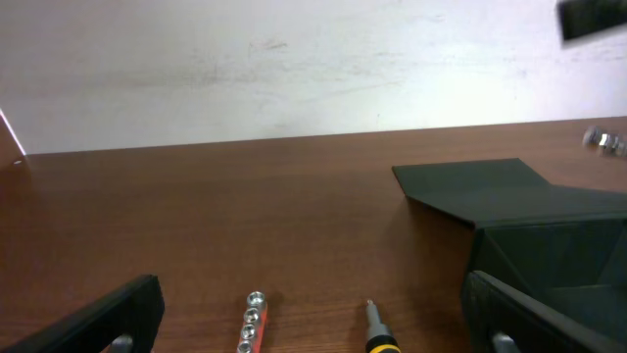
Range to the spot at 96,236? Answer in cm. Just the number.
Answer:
39.2
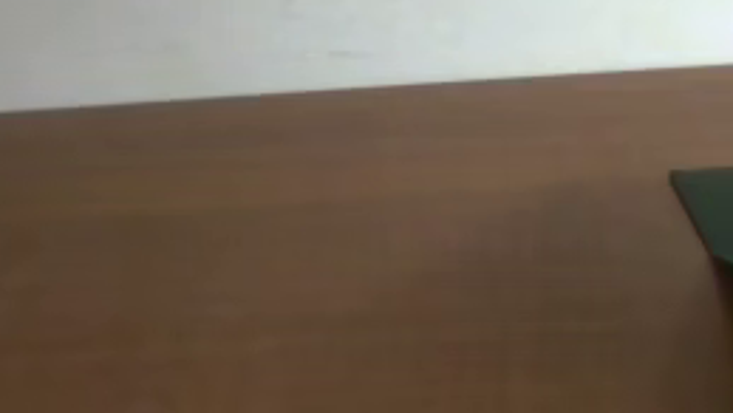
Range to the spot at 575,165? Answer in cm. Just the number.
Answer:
51.2
